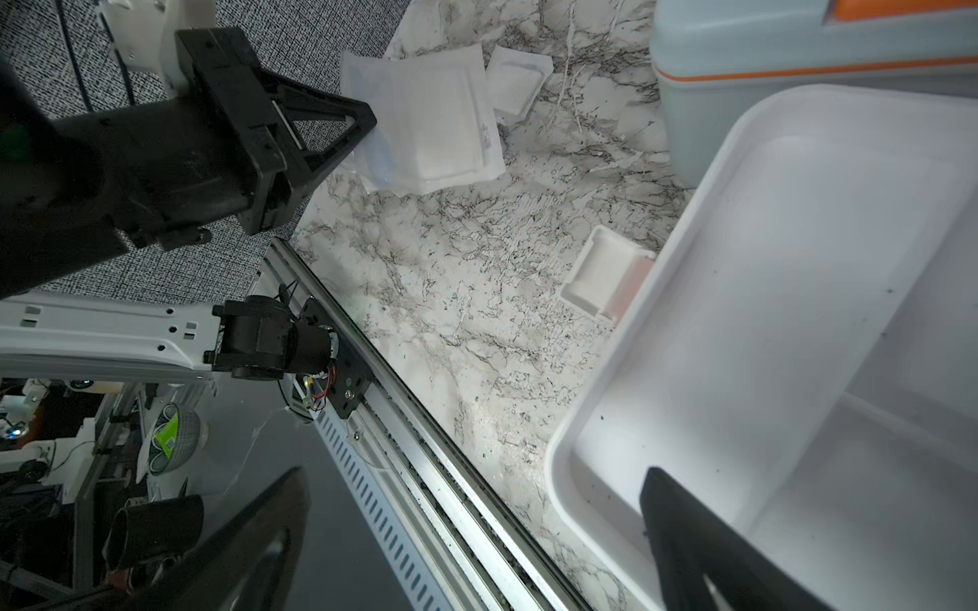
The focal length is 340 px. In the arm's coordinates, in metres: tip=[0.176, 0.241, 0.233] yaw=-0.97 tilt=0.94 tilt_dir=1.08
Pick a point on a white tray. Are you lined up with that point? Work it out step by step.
White tray: pixel (840, 185)
Where the gripper would land if lowered vertically: (591, 460)
Gap right in the picture ≈ 0.127 m
Gap up in the picture ≈ 0.114 m
Picture right, in the arm's axes = (cos(yaw), sin(yaw)) = (cos(-0.97), sin(-0.97)) = (0.565, -0.825)
Picture up, in the arm's axes = (-sin(yaw), cos(yaw)) = (0.825, 0.565)
Move = gap right × picture right + gap up × picture up = 0.127 × (0.565, -0.825) + 0.114 × (0.825, 0.565) = (0.166, -0.040) m
Target = tip + move = (0.176, 0.241) + (0.166, -0.040) = (0.342, 0.201) m
Length of the move = √(0.166² + (-0.040)²) = 0.171 m
Lined up (within 0.02 m)? 0.171 ≥ 0.02, so no
